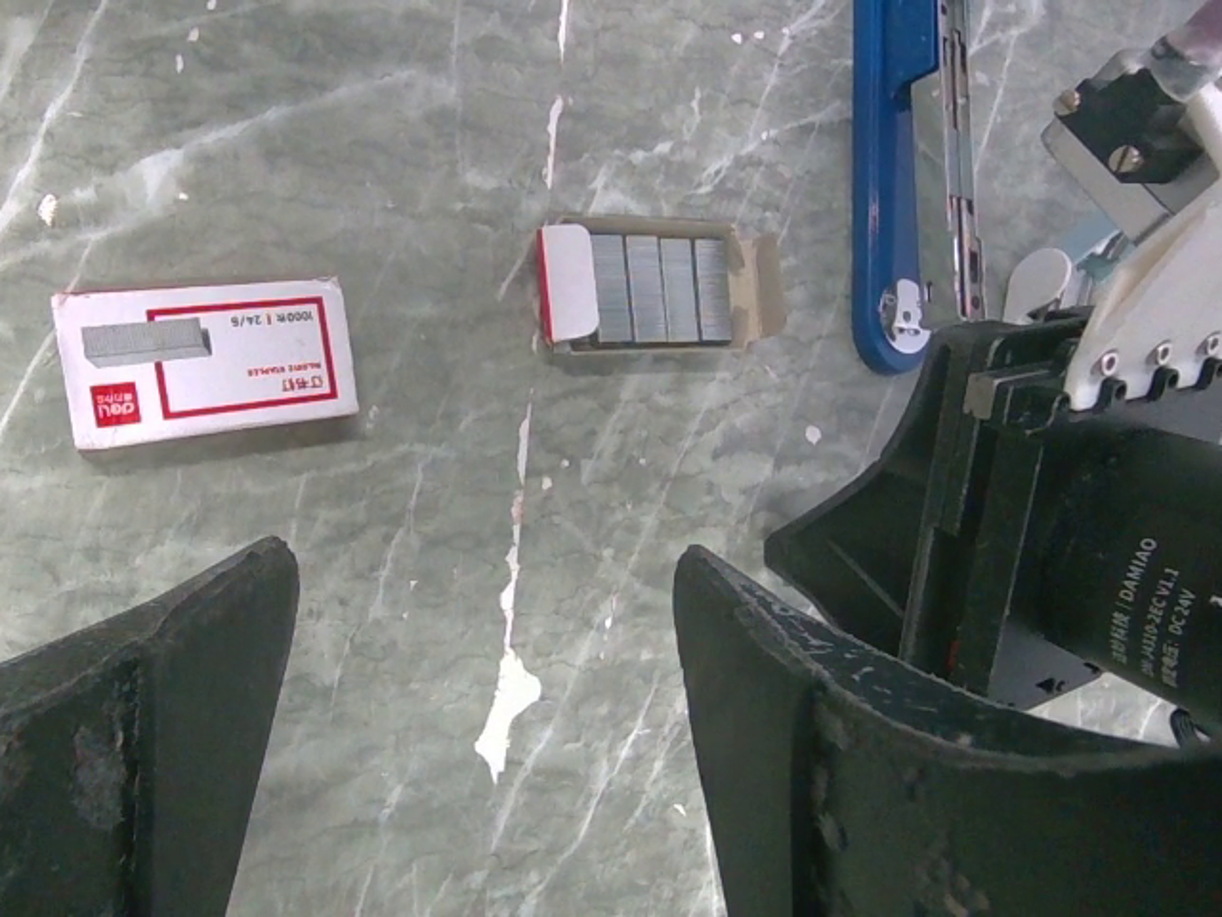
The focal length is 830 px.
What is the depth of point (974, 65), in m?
0.348
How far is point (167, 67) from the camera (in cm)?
21.6
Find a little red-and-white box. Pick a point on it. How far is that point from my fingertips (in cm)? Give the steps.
Where the fingertips would meet: at (481, 560), depth ≈ 14.9 cm
Little red-and-white box: at (245, 363), depth ≈ 20.7 cm
Ahead = object depth - fingertip depth = 20.7 - 14.9 = 5.8 cm
Right of the fingertips ≈ -6.2 cm
Down from the fingertips ≈ -4.3 cm
Total distance = √(ahead² + right² + down²) = √(5.8² + (-6.2)² + (-4.3)²) = 9.5 cm
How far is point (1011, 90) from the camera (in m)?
0.358
